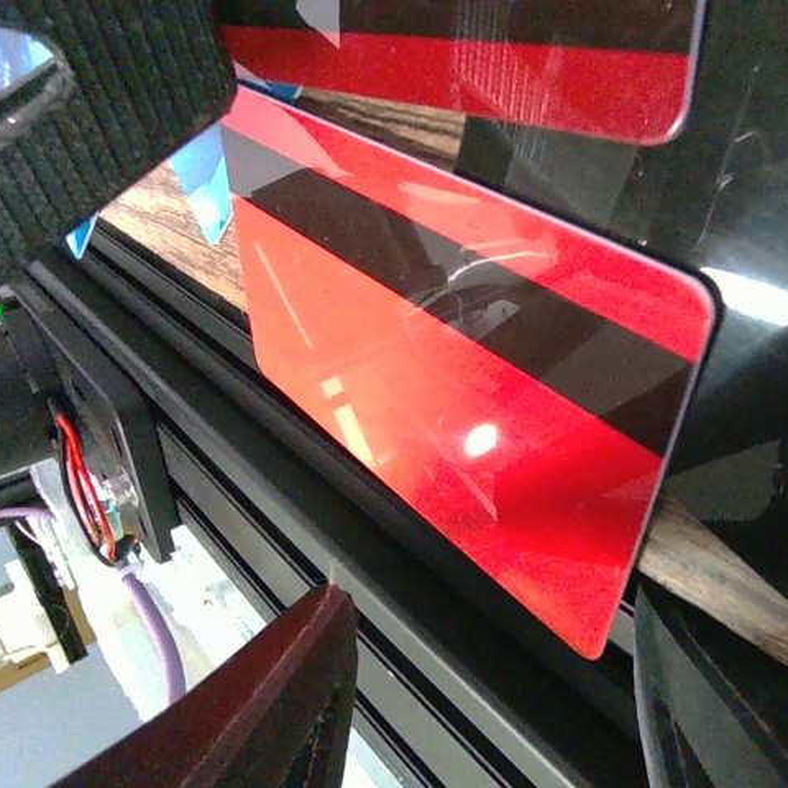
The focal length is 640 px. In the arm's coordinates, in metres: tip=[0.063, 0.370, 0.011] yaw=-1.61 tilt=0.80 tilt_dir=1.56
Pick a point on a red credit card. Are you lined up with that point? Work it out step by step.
Red credit card: pixel (494, 353)
Spot straight below the gripper: (523, 604)
Offset right in the picture: about 0.000 m
Offset up in the picture: about 0.043 m
Picture right, in the arm's axes = (cos(yaw), sin(yaw)) = (cos(-1.61), sin(-1.61)) = (-0.039, -0.999)
Picture up, in the arm's axes = (-sin(yaw), cos(yaw)) = (0.999, -0.039)
Move = offset right * picture right + offset up * picture up = 0.000 * (-0.039, -0.999) + 0.043 * (0.999, -0.039) = (0.043, -0.002) m
Target = tip + move = (0.063, 0.370) + (0.043, -0.002) = (0.106, 0.368) m
Length of the move = sqrt(0.043^2 + (-0.002)^2) = 0.043 m
Lined up (within 0.02 m)? 0.043 >= 0.02, so no
